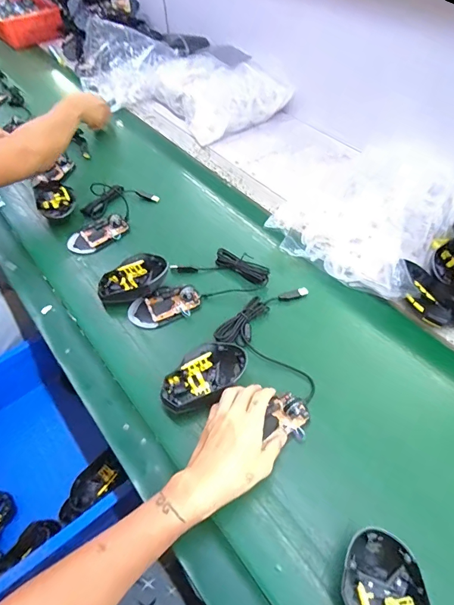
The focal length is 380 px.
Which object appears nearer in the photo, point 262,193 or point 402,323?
point 402,323

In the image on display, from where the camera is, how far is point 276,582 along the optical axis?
39.5 cm

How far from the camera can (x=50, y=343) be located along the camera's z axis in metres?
0.570

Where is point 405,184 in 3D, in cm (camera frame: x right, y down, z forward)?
(32.1, -21.3, 69.0)

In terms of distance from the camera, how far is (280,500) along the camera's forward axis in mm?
441

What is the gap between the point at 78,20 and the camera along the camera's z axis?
1158mm

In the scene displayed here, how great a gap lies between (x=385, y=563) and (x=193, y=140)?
839mm

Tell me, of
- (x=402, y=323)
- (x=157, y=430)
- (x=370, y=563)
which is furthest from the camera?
(x=402, y=323)

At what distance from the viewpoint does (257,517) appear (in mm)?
428

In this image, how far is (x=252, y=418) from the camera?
430 millimetres

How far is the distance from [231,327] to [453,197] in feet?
1.419

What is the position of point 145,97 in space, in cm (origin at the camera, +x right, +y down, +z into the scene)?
(-21.0, -52.8, 98.8)

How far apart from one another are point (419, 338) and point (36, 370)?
77.1 cm

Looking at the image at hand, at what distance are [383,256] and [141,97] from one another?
0.754 meters

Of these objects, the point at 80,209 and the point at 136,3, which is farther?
the point at 136,3

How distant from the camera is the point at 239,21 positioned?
3.229 feet

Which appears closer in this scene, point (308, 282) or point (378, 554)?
point (378, 554)

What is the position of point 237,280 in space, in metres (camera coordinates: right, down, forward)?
(0.017, -0.037, 0.636)

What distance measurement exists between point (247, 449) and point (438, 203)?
0.520 metres

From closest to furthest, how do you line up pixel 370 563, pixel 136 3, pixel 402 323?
1. pixel 370 563
2. pixel 402 323
3. pixel 136 3

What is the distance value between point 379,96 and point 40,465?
1063 millimetres

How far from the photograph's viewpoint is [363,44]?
84.0 centimetres

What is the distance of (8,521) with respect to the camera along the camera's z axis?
715 millimetres
